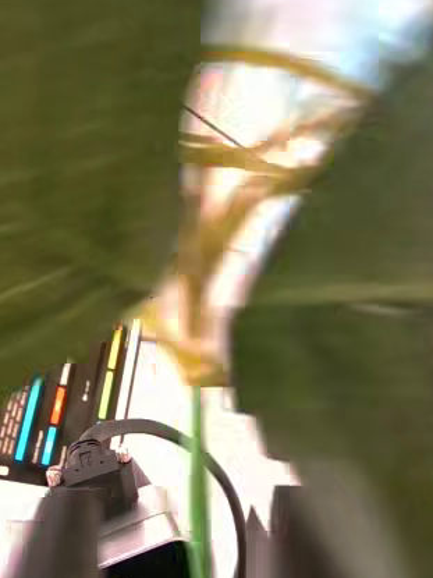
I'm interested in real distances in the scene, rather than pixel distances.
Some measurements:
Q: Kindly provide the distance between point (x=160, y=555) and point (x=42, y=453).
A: It's about 1.81 metres.
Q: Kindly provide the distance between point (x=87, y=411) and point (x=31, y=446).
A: It's about 0.21 metres.
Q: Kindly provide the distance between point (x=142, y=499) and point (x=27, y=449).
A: It's about 1.80 metres.
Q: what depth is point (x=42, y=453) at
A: 1.80 metres, roughly.
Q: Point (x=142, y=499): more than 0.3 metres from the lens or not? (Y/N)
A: N
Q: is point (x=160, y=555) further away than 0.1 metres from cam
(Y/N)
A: Y
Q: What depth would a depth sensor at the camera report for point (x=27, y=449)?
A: It's about 1.79 metres away.
